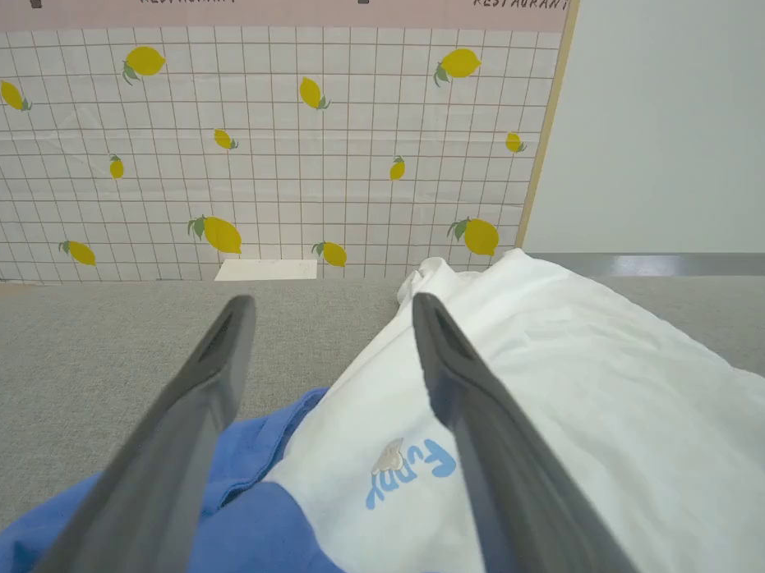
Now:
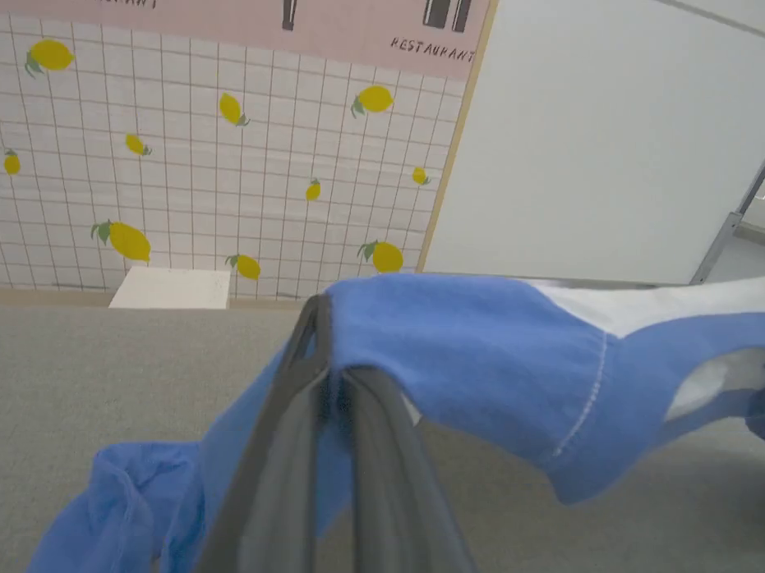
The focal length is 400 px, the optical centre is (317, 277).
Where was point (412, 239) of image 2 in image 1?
[509, 213]
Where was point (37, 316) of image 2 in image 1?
[144, 286]
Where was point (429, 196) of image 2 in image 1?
[525, 164]
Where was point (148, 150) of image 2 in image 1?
[235, 144]
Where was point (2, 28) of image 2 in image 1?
[102, 42]
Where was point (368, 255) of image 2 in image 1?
[459, 235]
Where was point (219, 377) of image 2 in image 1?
[320, 333]
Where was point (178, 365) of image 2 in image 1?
[278, 324]
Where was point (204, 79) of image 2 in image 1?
[283, 66]
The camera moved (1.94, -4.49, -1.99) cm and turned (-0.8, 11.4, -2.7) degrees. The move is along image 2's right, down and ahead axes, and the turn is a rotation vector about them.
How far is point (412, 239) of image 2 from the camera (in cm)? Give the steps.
In image 1: (509, 213)
Lens distortion: small
Corrected for the turn = (509, 213) rotated by (0.8, -11.4, 2.7) degrees = (421, 219)
Shift in y = 219 - 239 = -20 px
Pixels from centre = 219 - 277 = -58 px
Depth = (focal length * move down - pixels from centre * move ahead) / shift = (400 * (-4.49) - (-58) * (-1.99)) / (-20) = (-1796 - 115.42) / (-20) = -1911.42 / (-20) = 95.6 cm
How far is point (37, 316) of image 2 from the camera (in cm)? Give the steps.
In image 1: (144, 286)
Lens distortion: small
Corrected for the turn = (144, 286) rotated by (0.8, -11.4, 2.7) degrees = (39, 270)
Shift in y = 270 - 316 = -46 px
Pixels from centre = 270 - 277 = -7 px
Depth = (focal length * move down - pixels from centre * move ahead) / shift = (400 * (-4.49) - (-7) * (-1.99)) / (-46) = (-1796 - 13.93) / (-46) = -1809.93 / (-46) = 39.3 cm
